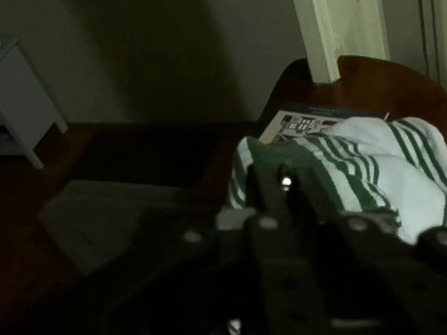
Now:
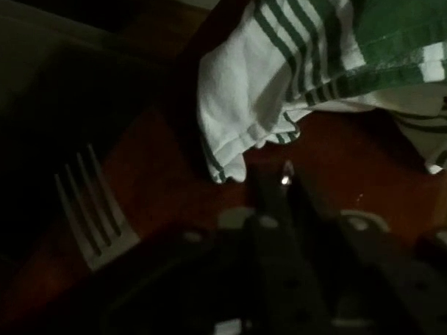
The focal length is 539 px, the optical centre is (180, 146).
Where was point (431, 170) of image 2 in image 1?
hidden
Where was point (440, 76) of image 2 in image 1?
hidden
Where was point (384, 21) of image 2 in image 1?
hidden
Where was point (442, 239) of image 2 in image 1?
on the gripper
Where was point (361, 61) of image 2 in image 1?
hidden
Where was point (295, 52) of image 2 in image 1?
hidden
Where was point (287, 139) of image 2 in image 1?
hidden
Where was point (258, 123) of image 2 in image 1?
hidden
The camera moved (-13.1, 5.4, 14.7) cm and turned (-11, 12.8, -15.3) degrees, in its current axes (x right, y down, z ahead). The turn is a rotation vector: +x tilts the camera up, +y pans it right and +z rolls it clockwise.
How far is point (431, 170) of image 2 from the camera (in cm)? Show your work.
Match in image 1: hidden, so can't triangulate
Depth by eye ~ 42.4 cm
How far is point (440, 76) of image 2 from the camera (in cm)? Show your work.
Match in image 1: hidden, so can't triangulate
Depth by eye ~ 32.2 cm
